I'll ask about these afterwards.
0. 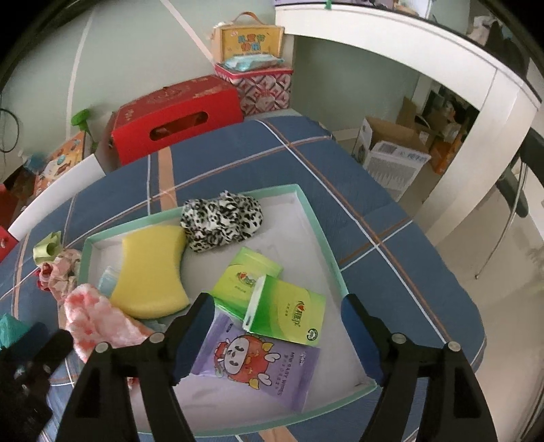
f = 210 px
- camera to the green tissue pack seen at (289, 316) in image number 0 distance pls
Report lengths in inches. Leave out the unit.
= 6.2
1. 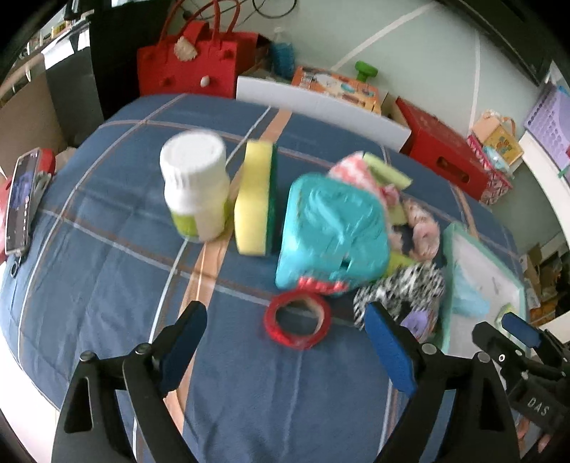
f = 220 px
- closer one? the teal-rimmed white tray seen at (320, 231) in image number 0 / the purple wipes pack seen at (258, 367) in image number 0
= purple wipes pack
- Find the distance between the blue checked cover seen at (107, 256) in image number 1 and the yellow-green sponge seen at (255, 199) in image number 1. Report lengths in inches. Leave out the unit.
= 6.9
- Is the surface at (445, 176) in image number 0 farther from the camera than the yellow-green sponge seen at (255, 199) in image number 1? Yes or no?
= Yes.
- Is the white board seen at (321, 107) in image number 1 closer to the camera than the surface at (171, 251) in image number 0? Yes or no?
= No.
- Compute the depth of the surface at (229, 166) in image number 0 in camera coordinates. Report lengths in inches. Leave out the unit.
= 11.9
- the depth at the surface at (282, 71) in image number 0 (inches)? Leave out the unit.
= 18.3
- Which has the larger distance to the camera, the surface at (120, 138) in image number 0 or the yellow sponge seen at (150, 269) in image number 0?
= surface at (120, 138) in image number 0
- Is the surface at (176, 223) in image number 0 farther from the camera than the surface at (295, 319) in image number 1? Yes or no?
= Yes.
